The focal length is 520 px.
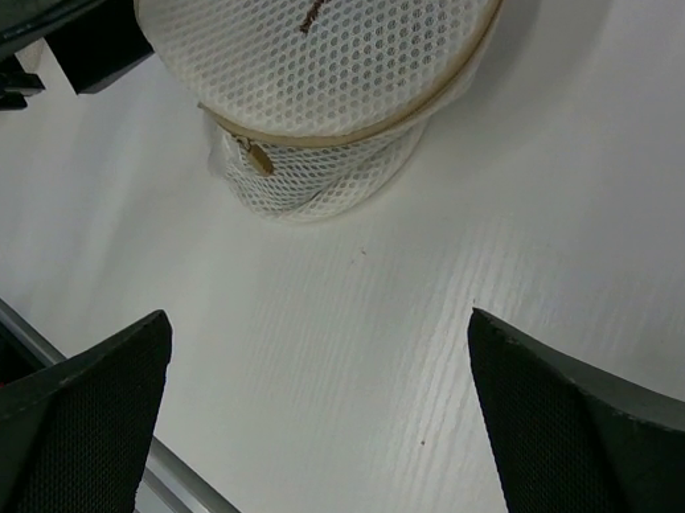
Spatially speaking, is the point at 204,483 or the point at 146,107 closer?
the point at 204,483

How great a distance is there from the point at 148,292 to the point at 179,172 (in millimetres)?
92

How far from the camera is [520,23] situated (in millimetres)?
241

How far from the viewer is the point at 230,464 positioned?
31.0cm

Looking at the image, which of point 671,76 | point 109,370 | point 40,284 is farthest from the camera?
point 40,284

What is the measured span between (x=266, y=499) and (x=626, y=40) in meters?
0.287

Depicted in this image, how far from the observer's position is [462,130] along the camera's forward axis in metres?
0.251

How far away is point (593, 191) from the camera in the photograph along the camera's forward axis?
21.4cm

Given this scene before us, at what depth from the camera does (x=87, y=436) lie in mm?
95

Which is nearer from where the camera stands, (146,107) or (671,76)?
(671,76)

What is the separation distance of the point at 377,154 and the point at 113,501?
19.4cm

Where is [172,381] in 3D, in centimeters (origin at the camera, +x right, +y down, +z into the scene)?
(-11.7, 8.6, 35.0)

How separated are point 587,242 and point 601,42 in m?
0.085

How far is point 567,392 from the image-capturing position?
0.092 m

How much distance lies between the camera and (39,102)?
1.759 ft

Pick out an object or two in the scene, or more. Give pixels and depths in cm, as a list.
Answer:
- bag [327,39]: 20.4 cm

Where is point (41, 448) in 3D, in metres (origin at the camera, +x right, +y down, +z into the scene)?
(-0.048, 0.030, 0.080)

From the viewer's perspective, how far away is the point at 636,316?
20.0 cm
